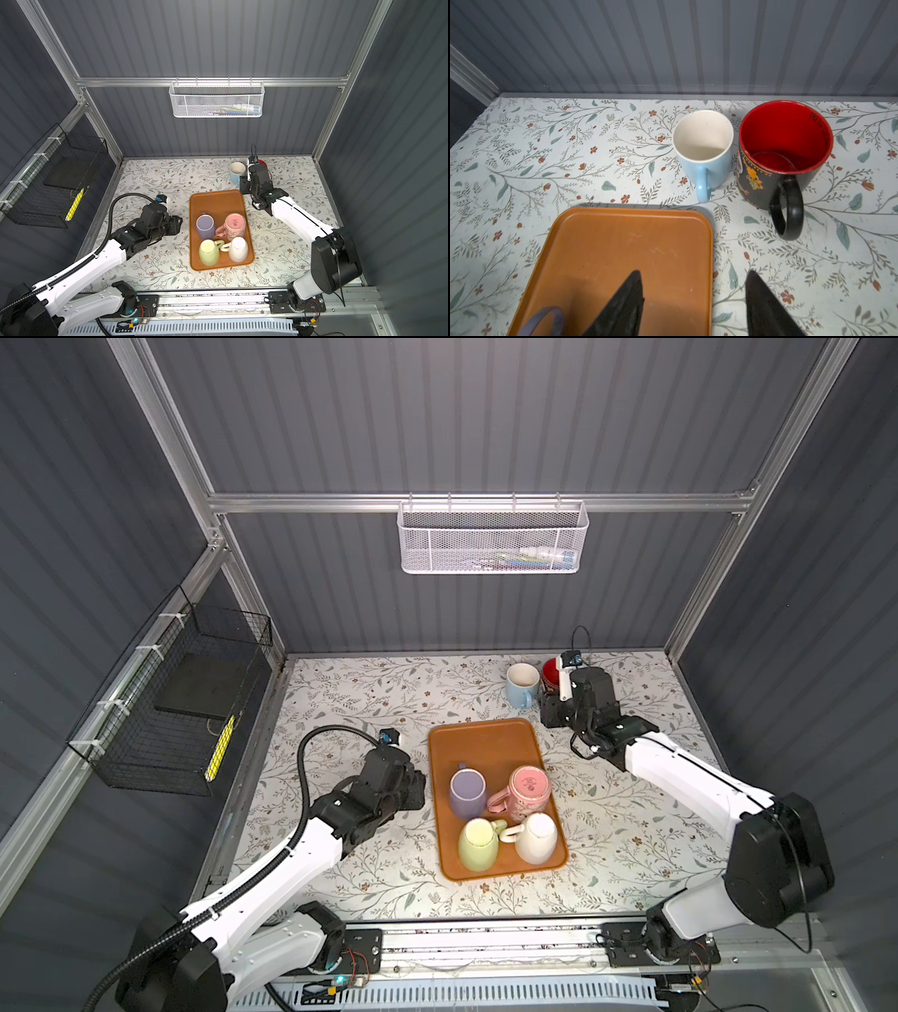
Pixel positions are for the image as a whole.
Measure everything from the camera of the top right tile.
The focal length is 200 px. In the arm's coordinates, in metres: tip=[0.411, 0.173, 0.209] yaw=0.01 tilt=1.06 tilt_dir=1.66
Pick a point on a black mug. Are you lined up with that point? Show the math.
Black mug: pixel (780, 157)
Going straight down, the gripper lands at: (712, 296)
Offset right in the image ≈ 0.128 m
Offset up in the image ≈ 0.186 m
Image right, in the arm's axes = (cos(yaw), sin(yaw)) = (cos(0.01), sin(0.01)) = (1.000, 0.010)
Image up, in the arm's axes = (-sin(yaw), cos(yaw)) = (-0.010, 1.000)
Move = offset right · image right + offset up · image up = 0.128 · (1.000, 0.010) + 0.186 · (-0.010, 1.000) = (0.126, 0.187) m
Goal = tip + move = (0.411, 0.173) + (0.126, 0.187) = (0.537, 0.360) m
Length of the move = √(0.126² + 0.187²) = 0.225 m
Lined up (within 0.02 m)? 0.225 ≥ 0.02, so no
